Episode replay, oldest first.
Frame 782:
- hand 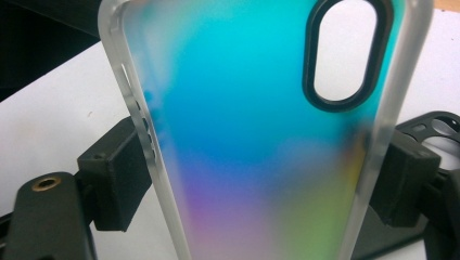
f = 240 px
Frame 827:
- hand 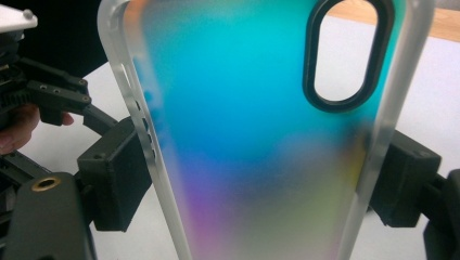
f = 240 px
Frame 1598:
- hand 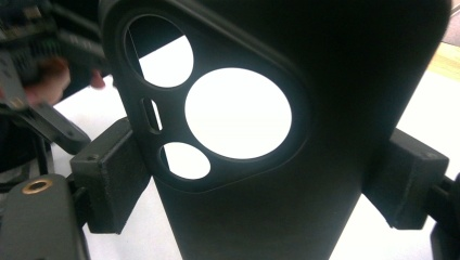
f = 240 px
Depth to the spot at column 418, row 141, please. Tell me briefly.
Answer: Maybe 0.076m.
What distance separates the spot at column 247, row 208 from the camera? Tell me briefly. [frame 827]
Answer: Close to 0.092m.
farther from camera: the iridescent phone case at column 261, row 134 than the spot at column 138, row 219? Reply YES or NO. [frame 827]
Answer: NO
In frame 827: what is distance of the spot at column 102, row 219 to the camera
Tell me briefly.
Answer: 0.074m, roughly.
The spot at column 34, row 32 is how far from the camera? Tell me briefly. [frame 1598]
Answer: Close to 0.182m.
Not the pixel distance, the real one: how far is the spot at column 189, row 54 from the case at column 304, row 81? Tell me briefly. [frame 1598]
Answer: It's about 0.449m.
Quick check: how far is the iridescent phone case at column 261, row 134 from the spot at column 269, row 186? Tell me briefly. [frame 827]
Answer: roughly 0.022m
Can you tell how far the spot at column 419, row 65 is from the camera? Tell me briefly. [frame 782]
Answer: Depth: 0.236m.
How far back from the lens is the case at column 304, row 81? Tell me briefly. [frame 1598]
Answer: That's 0.066m.
